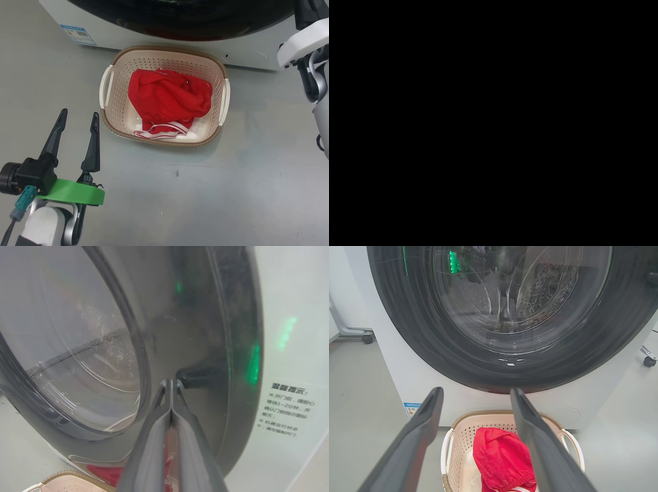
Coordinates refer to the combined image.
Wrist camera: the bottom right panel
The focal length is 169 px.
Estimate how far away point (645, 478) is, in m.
0.465
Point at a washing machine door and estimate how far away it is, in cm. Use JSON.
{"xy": [500, 377], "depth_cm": 38.0}
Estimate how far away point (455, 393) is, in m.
0.461
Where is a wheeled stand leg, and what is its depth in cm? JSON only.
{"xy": [367, 338], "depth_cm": 110.8}
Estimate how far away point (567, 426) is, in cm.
54.7
